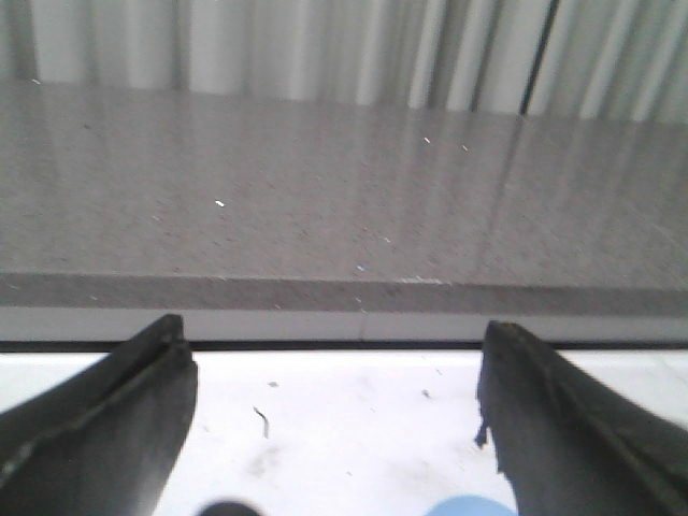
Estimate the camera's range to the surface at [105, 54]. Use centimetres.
103.0 centimetres
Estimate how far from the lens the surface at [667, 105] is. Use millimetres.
1163 millimetres
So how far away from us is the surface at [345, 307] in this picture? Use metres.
0.526 metres
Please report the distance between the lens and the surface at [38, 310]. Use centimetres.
49.9 centimetres
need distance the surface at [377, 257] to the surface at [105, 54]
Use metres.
0.787 metres
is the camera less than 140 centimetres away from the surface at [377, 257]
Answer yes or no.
Yes
